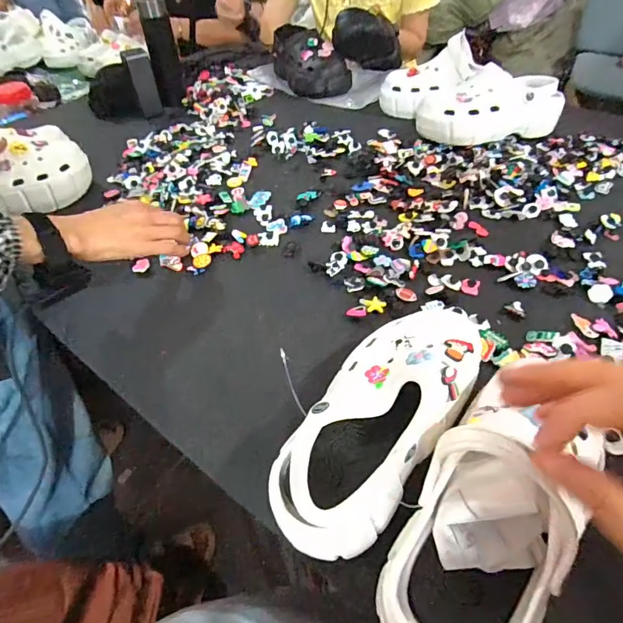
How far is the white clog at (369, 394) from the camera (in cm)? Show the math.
Edge pixels: (452, 308), (295, 549)
Actual size ≈ 24.7 cm
Size in pixels = √((452 − 295)² + (549 − 308)²) = 288 px
Focal length ≈ 430 px
Depth = focal length × actual size ÷ size in pixels = 430 × 24.7 ÷ 288 = 36.9 cm
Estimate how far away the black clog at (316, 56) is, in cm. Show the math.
Edge pixels: (276, 29), (340, 95)
Actual size ≈ 22.0 cm
Size in pixels = √((340 − 276)² + (95 − 29)²) = 92 px
Depth = focal length × actual size ÷ size in pixels = 430 × 22.0 ÷ 92 = 102.8 cm
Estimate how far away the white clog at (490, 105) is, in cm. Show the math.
Edge pixels: (415, 115), (564, 97)
Actual size ≈ 27.3 cm
Size in pixels = √((564 − 415)² + (115 − 97)²) = 150 px
Depth = focal length × actual size ÷ size in pixels = 430 × 27.3 ÷ 150 = 78.3 cm
